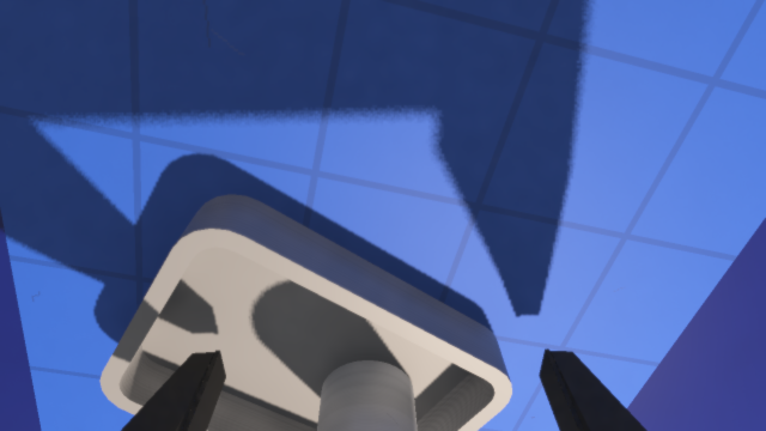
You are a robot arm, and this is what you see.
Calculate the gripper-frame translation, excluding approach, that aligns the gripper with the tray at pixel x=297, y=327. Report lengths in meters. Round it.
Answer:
The gripper is lined up with the tray once it moves 0.03 m to the left and 0.00 m up.
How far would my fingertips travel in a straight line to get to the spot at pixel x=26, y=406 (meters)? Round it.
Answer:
The separation between the fingertips and the spot at pixel x=26, y=406 measures 0.15 m.
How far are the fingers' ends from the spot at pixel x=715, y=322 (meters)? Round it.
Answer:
From the fingertips, the distance to the spot at pixel x=715, y=322 comes to 0.13 m.
